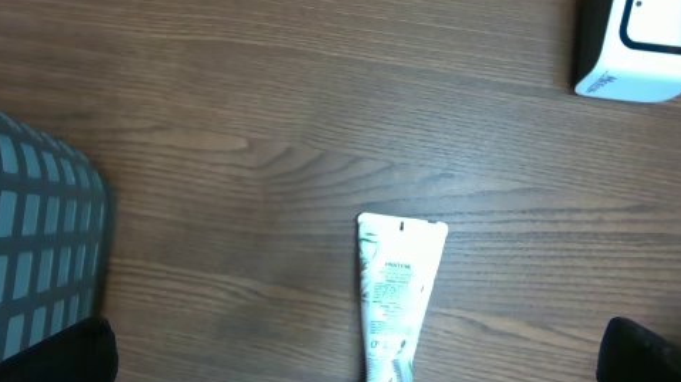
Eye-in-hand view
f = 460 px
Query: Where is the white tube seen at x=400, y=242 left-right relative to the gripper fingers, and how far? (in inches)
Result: Right 1.6 in
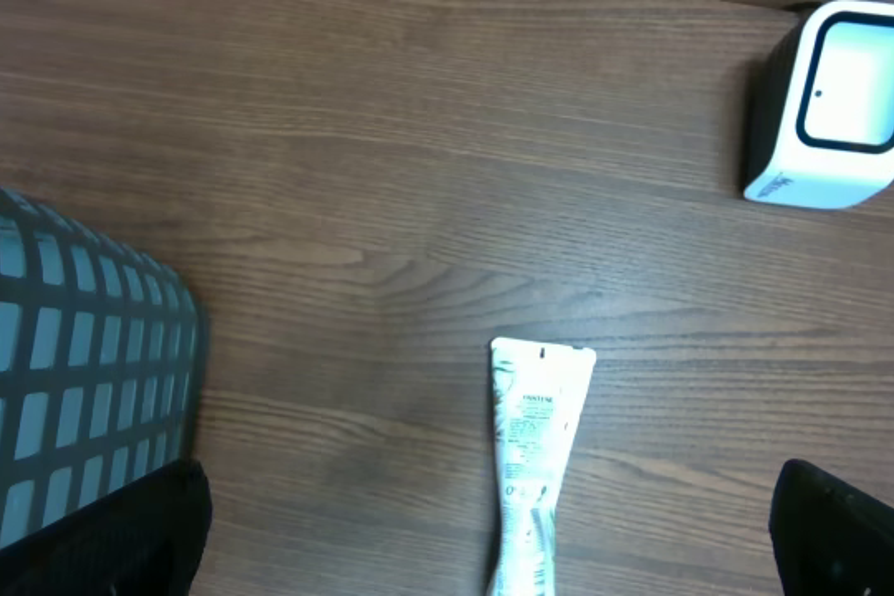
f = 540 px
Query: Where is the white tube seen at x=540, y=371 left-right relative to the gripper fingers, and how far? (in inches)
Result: Right 1.6 in
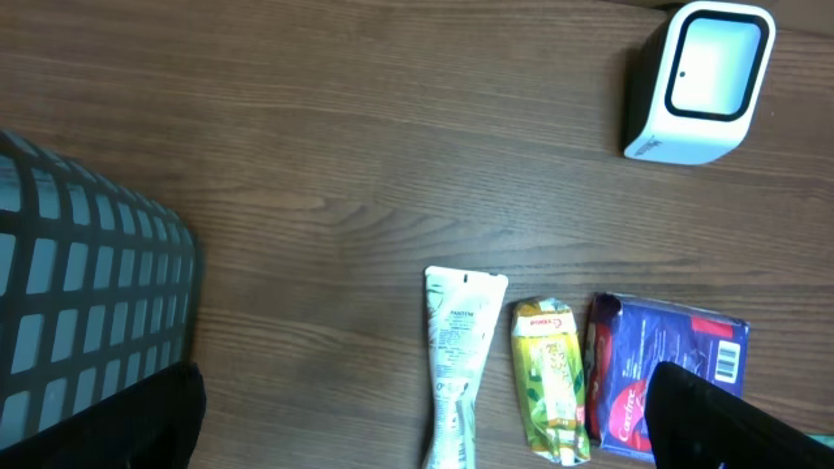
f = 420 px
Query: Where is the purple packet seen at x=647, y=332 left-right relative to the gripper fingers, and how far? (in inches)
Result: Right 7.5 in
